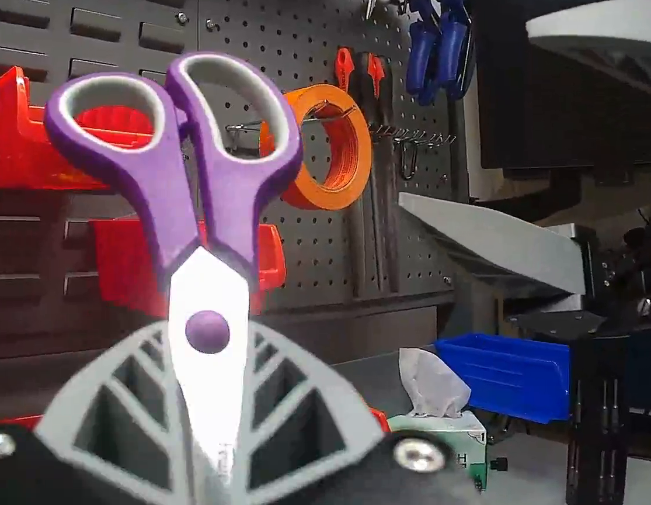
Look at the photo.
what depth is the surface at x=338, y=255 at
(A) 62.4 inches
(B) 28.8 inches
(C) 135.2 inches
Answer:
(B)
Report the depth value at the surface at x=586, y=383.
(A) 25.7 inches
(B) 75.4 inches
(C) 44.0 inches
Answer:
(A)
What distance is the surface at x=519, y=498 from the camera at?
(A) 13.9 inches
(B) 27.7 inches
(C) 55.3 inches
Answer:
(B)
Let me know the depth of the surface at x=168, y=106.
(A) 6.1 inches
(B) 9.0 inches
(C) 4.1 inches
(D) 2.8 inches
Answer:
(A)
How much is the distance from the surface at x=533, y=239 to the surface at x=168, y=106?
(A) 5.8 inches
(B) 14.2 inches
(C) 9.1 inches
(D) 3.7 inches
Answer:
(A)
Out of the surface at x=533, y=239 and the surface at x=212, y=383, which is closer in?
(A) the surface at x=212, y=383
(B) the surface at x=533, y=239
Answer:
(A)
